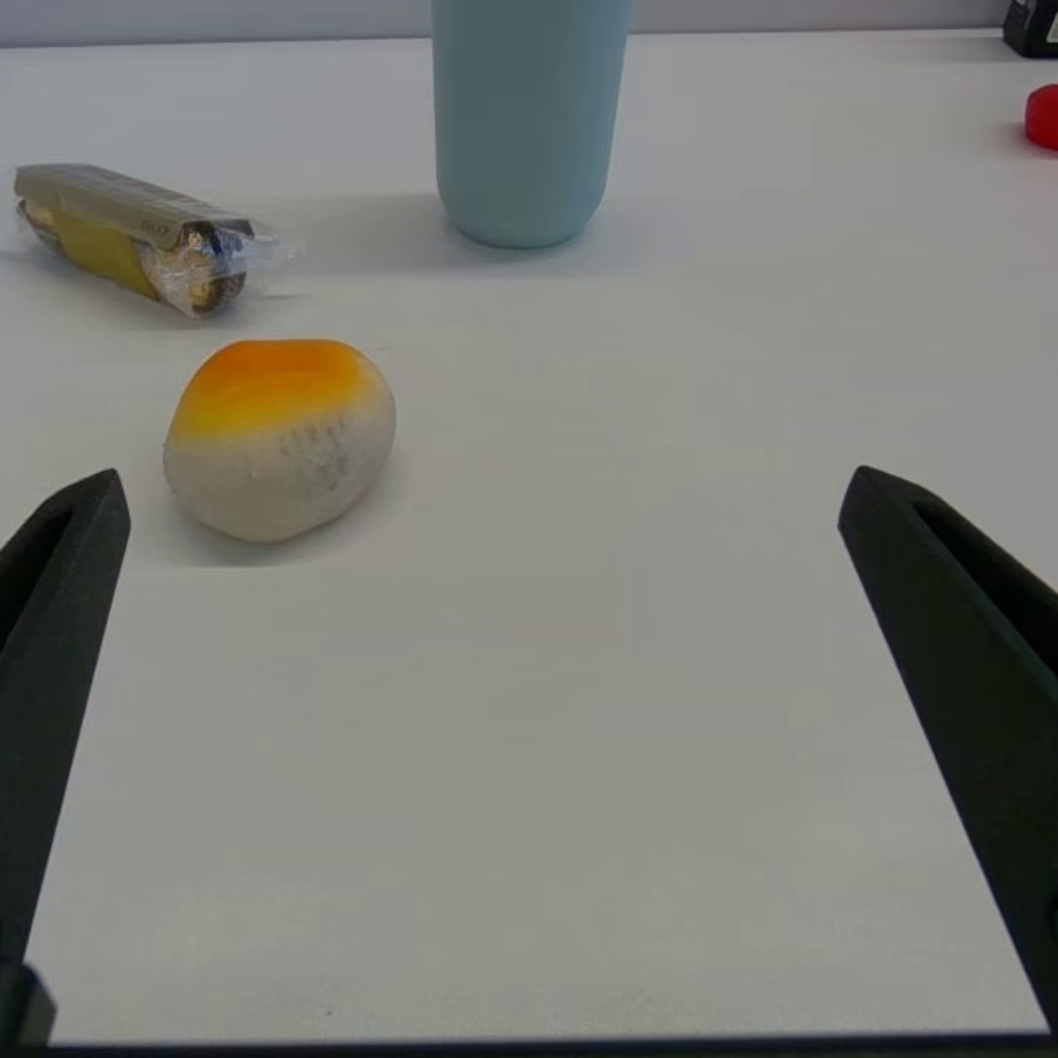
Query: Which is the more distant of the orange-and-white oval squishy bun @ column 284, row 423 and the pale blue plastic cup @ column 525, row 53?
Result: The pale blue plastic cup, it's more distant.
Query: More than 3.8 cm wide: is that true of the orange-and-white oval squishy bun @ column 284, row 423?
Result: yes
